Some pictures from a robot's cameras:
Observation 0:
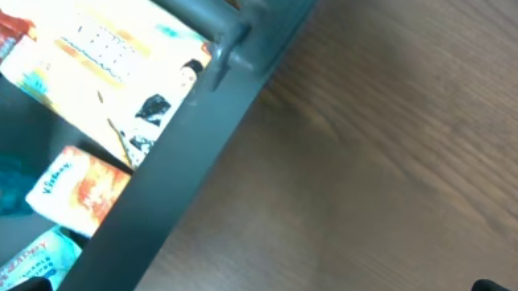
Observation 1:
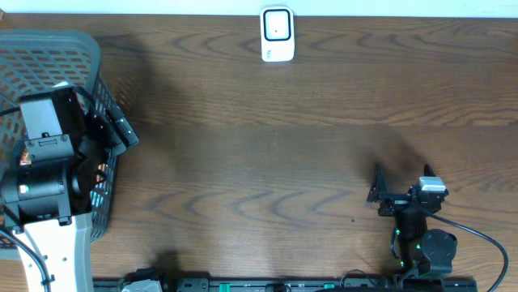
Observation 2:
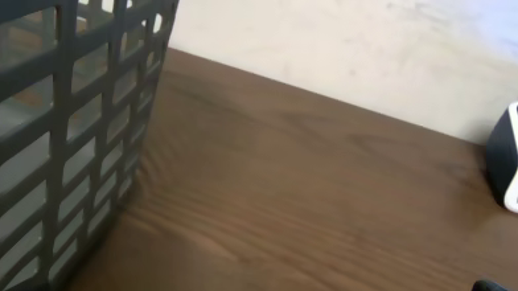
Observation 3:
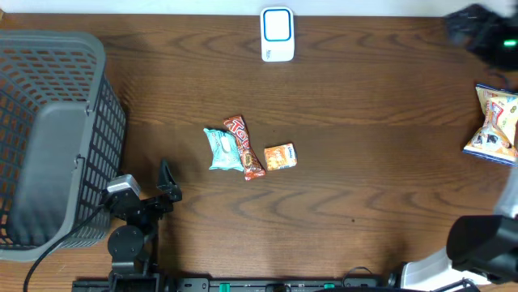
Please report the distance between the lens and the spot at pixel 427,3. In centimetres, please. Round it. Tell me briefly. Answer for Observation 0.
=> I'd say 45 cm.
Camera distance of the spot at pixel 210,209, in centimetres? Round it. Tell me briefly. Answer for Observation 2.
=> Estimated at 36 cm.
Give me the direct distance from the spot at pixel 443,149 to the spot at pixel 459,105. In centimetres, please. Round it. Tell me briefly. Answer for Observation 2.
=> Best guess: 7 cm.
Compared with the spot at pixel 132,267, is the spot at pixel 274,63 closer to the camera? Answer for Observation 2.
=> no
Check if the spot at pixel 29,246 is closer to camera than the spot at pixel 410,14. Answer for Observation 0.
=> yes
